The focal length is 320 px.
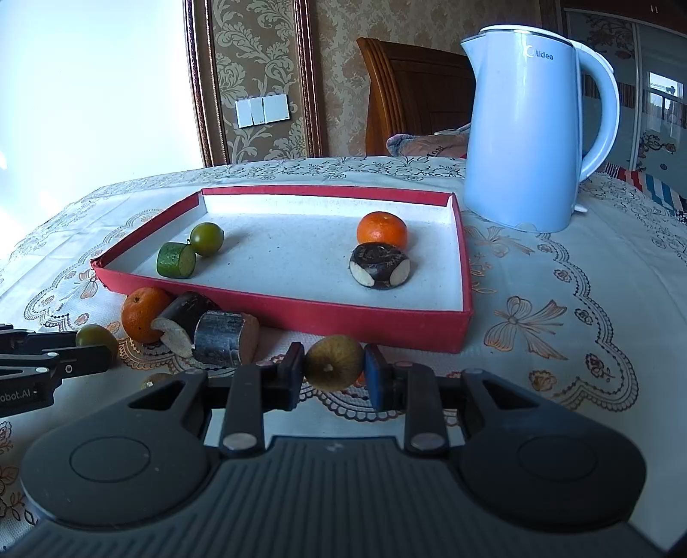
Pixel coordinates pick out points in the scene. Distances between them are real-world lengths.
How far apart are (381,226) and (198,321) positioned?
0.16 meters

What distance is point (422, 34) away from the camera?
1.14 m

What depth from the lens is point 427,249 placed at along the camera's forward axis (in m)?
0.28

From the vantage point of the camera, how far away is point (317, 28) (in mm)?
905

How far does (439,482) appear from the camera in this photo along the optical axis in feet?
0.14

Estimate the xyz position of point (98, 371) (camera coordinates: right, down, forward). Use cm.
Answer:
(-15.2, 6.5, 15.8)

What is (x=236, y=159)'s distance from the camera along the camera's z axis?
94.3 centimetres

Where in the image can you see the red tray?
[365,320]

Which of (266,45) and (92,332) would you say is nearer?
(92,332)

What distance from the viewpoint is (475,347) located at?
183 mm

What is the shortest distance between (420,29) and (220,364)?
62.01 inches

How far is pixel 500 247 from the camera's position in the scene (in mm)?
279

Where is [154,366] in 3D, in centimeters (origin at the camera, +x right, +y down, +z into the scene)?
(-12.2, 6.5, 18.7)

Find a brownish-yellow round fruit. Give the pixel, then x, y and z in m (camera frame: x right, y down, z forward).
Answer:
(334, 363), at (0.000, 0.038, 0.129)

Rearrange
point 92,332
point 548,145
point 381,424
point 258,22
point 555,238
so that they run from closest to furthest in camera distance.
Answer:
1. point 381,424
2. point 92,332
3. point 548,145
4. point 555,238
5. point 258,22

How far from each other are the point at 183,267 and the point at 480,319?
0.24 m

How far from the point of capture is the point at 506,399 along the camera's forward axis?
0.07m

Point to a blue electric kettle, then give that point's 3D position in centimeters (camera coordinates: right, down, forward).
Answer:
(526, 129), at (20.2, -14.9, 26.8)

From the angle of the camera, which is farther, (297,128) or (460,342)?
(297,128)

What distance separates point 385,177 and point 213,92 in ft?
2.20
